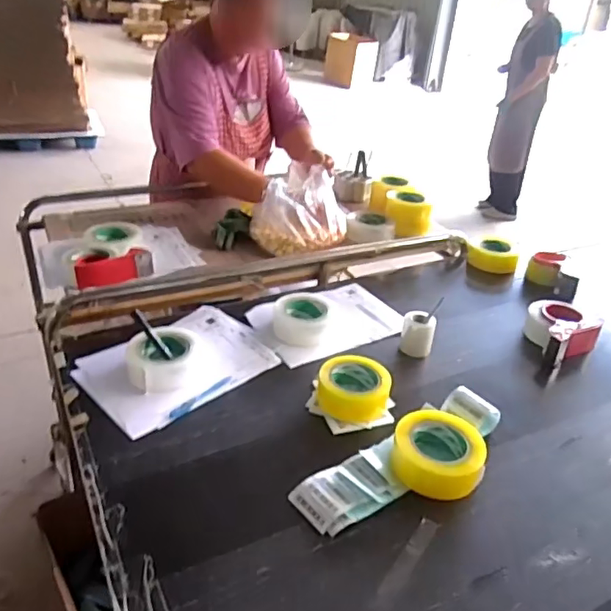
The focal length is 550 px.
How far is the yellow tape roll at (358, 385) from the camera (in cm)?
87.8
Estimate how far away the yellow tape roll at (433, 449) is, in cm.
76.4
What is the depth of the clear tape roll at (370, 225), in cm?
137.5
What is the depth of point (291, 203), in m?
1.27
